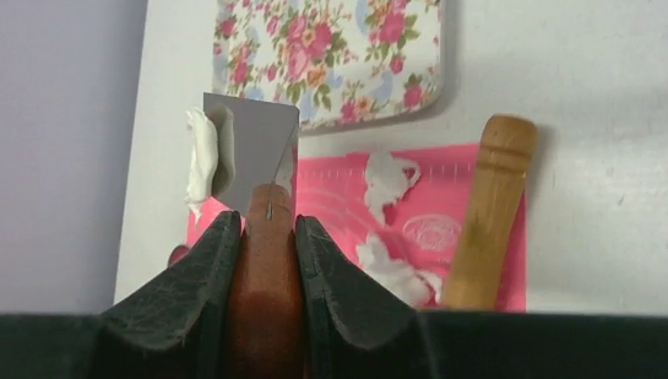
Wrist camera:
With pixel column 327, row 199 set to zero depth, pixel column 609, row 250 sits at -6.0 inches.
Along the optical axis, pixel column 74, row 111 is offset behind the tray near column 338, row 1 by 11.4 inches.
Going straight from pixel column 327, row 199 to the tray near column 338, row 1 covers 6.6 inches.
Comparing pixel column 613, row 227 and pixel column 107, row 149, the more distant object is pixel column 107, row 149.
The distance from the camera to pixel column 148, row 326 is 2.8 inches.
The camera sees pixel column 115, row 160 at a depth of 30.8 inches.
